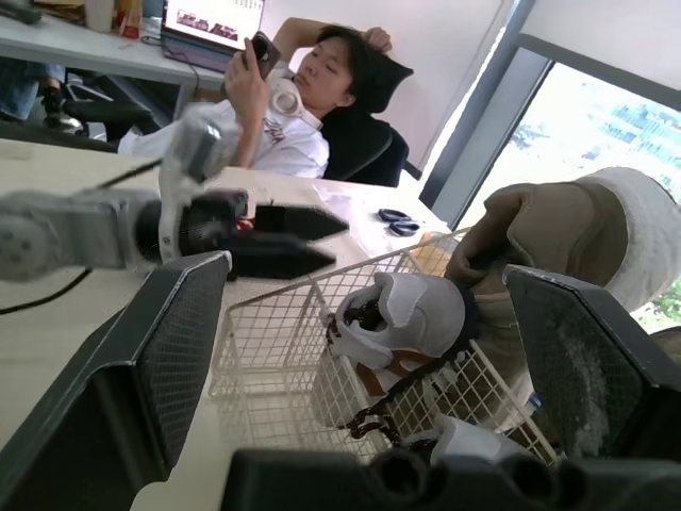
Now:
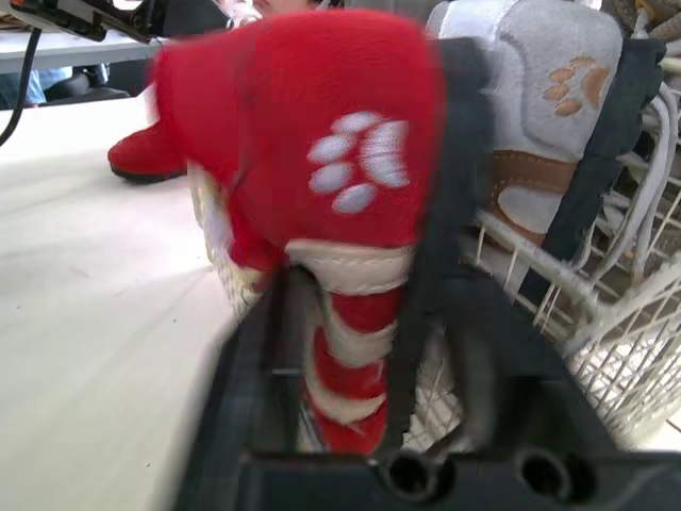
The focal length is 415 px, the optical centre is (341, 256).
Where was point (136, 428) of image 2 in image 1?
out of view
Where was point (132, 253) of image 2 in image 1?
hidden
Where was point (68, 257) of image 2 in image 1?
hidden
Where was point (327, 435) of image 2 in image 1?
out of view
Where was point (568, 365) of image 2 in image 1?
on the gripper
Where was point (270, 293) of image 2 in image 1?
on the gripper
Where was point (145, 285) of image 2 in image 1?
hidden
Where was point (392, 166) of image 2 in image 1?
out of view
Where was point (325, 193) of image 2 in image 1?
out of view
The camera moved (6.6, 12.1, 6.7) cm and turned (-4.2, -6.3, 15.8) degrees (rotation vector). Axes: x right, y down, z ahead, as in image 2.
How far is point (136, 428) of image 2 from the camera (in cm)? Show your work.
In image 1: out of view, so can't triangulate
Estimated depth ≈ 21.1 cm
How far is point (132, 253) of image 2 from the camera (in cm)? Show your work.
In image 1: hidden, so can't triangulate
Estimated depth ≈ 32.9 cm
